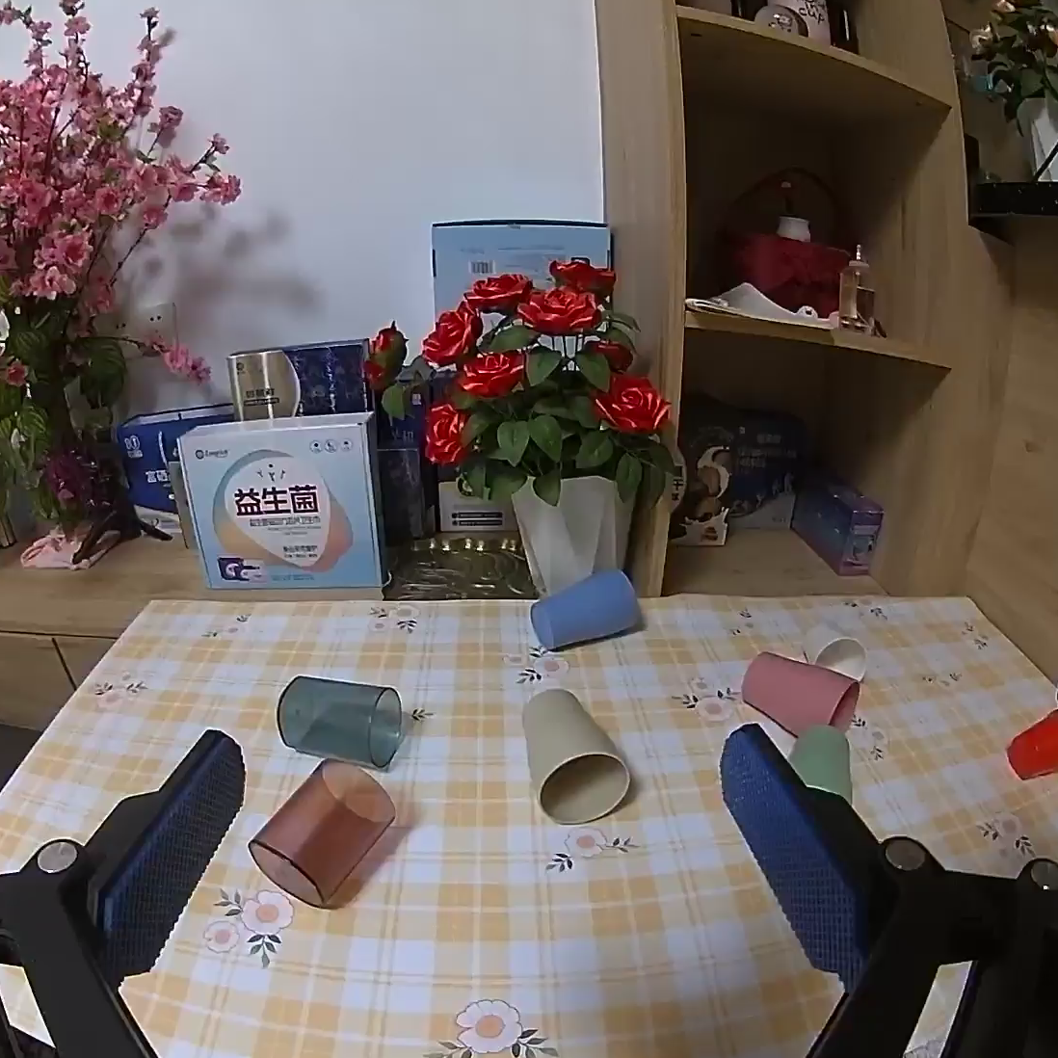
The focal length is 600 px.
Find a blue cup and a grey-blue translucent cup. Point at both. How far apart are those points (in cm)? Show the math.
Blue cup: pixel (587, 608), depth ≈ 62.9 cm
Grey-blue translucent cup: pixel (341, 722), depth ≈ 45.9 cm
Offset across the image ≈ 24.0 cm
Depth offset = 62.9 - 45.9 = 17.0 cm
Distance = √(offset across the image² + depth offset²) = √(24.0² + 17.0²) = 29.4 cm
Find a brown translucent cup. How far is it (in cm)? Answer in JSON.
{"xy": [322, 833], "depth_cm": 35.8}
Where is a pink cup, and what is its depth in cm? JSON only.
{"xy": [799, 690], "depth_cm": 47.8}
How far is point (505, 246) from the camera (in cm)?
80.8
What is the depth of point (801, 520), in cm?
95.0
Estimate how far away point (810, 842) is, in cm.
7.5
